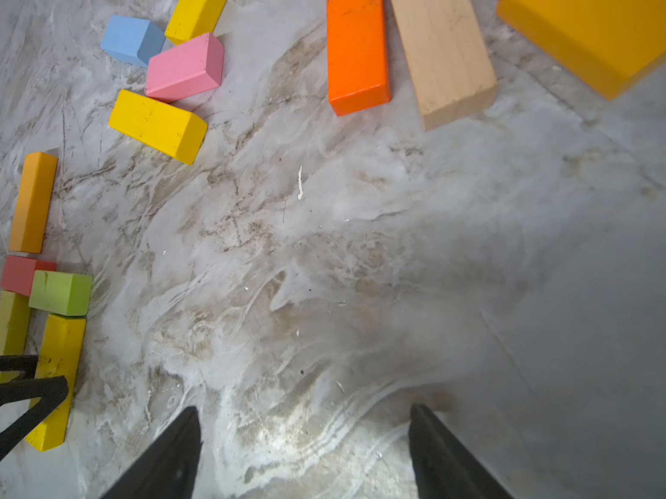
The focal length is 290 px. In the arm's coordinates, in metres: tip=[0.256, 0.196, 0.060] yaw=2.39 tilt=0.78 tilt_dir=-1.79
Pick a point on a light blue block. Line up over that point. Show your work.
Light blue block: at (132, 40)
Going straight down, the gripper lands at: (352, 390)
Gap right in the image ~ -0.166 m
Gap up in the image ~ 0.232 m
Image right, in the arm's axes = (cos(yaw), sin(yaw)) = (cos(2.39), sin(2.39)) = (-0.731, 0.683)
Image up, in the arm's axes = (-sin(yaw), cos(yaw)) = (-0.683, -0.731)
Move = gap right * image right + gap up * image up = -0.166 * (-0.731, 0.683) + 0.232 * (-0.683, -0.731) = (-0.037, -0.283) m
Target = tip + move = (0.256, 0.196) + (-0.037, -0.283) = (0.219, -0.087) m
Length of the move = sqrt((-0.037)**2 + (-0.283)**2) = 0.285 m
Already lined up (within 0.02 m)? 0.285 >= 0.02, so no
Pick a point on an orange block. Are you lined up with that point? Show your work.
Orange block: at (356, 40)
Going straight down, the gripper lands at: (352, 390)
Gap right in the image ~ 0.012 m
Gap up in the image ~ 0.157 m
Image right, in the arm's axes = (cos(yaw), sin(yaw)) = (cos(2.39), sin(2.39)) = (-0.731, 0.683)
Image up, in the arm's axes = (-sin(yaw), cos(yaw)) = (-0.683, -0.731)
Move = gap right * image right + gap up * image up = 0.012 * (-0.731, 0.683) + 0.157 * (-0.683, -0.731) = (-0.116, -0.107) m
Target = tip + move = (0.256, 0.196) + (-0.116, -0.107) = (0.140, 0.089) m
Length of the move = sqrt((-0.116)**2 + (-0.107)**2) = 0.158 m
Lined up (within 0.02 m)? 0.158 >= 0.02, so no
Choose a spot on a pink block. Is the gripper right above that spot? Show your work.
Pink block: at (184, 70)
Going straight down, the gripper lands at: (352, 390)
Gap right in the image ~ -0.106 m
Gap up in the image ~ 0.183 m
Image right, in the arm's axes = (cos(yaw), sin(yaw)) = (cos(2.39), sin(2.39)) = (-0.731, 0.683)
Image up, in the arm's axes = (-sin(yaw), cos(yaw)) = (-0.683, -0.731)
Move = gap right * image right + gap up * image up = -0.106 * (-0.731, 0.683) + 0.183 * (-0.683, -0.731) = (-0.048, -0.206) m
Target = tip + move = (0.256, 0.196) + (-0.048, -0.206) = (0.208, -0.010) m
Length of the move = sqrt((-0.048)**2 + (-0.206)**2) = 0.212 m
Lined up (within 0.02 m)? 0.212 >= 0.02, so no
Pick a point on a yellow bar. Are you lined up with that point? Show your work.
Yellow bar: at (60, 348)
Going straight down, the gripper lands at: (352, 390)
Gap right in the image ~ -0.222 m
Gap up in the image ~ 0.008 m
Image right, in the arm's axes = (cos(yaw), sin(yaw)) = (cos(2.39), sin(2.39)) = (-0.731, 0.683)
Image up, in the arm's axes = (-sin(yaw), cos(yaw)) = (-0.683, -0.731)
Move = gap right * image right + gap up * image up = -0.222 * (-0.731, 0.683) + 0.008 * (-0.683, -0.731) = (0.157, -0.157) m
Target = tip + move = (0.256, 0.196) + (0.157, -0.157) = (0.413, 0.039) m
Length of the move = sqrt(0.157**2 + (-0.157)**2) = 0.222 m
Lined up (within 0.02 m)? 0.222 >= 0.02, so no
